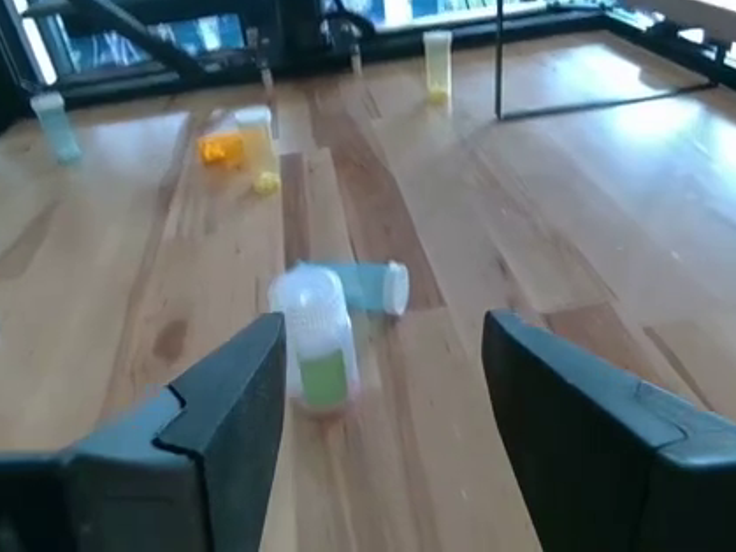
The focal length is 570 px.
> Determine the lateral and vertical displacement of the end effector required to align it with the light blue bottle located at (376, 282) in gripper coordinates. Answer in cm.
right: 0.9 cm, then down: 7.4 cm
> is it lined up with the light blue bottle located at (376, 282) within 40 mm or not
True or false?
false
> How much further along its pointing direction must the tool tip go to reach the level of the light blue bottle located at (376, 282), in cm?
approximately 18.1 cm
